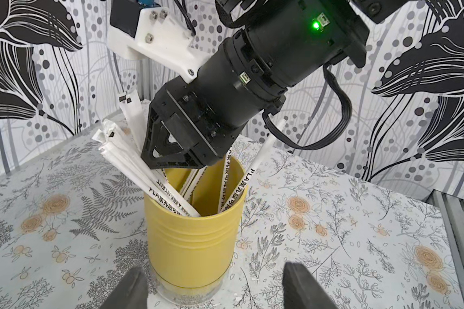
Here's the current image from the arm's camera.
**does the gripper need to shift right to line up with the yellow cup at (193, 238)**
No.

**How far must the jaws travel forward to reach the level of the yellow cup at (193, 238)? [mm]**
127 mm.

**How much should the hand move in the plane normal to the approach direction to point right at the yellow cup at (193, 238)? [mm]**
Left: 19 mm, down: 126 mm.

